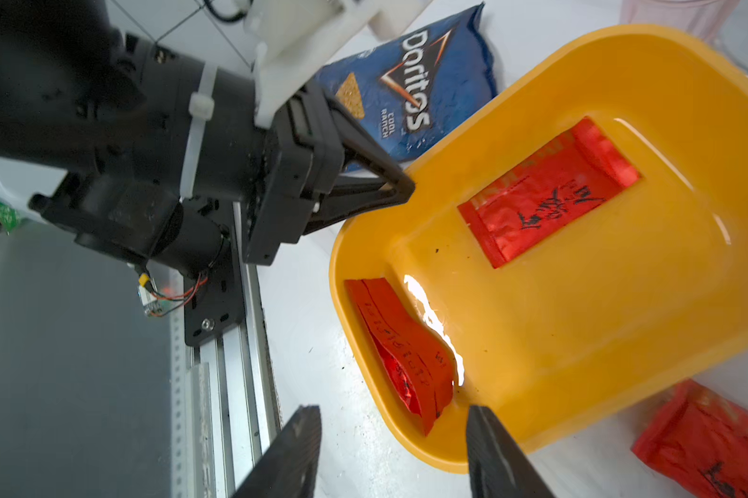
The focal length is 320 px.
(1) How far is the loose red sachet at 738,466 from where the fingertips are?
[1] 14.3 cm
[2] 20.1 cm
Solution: [2] 20.1 cm
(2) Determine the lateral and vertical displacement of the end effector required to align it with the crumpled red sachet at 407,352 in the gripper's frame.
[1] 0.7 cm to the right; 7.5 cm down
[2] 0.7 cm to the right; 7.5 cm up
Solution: [1] 0.7 cm to the right; 7.5 cm down
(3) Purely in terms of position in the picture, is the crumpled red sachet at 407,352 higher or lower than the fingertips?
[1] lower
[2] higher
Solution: [2] higher
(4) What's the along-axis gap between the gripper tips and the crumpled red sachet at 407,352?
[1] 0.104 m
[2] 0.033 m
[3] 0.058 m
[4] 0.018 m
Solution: [1] 0.104 m
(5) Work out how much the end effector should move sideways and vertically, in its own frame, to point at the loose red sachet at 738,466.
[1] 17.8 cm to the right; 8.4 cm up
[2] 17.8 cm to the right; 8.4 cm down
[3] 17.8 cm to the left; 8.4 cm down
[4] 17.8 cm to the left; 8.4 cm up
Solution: [2] 17.8 cm to the right; 8.4 cm down
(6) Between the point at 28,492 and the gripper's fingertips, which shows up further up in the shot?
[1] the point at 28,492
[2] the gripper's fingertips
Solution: [2] the gripper's fingertips
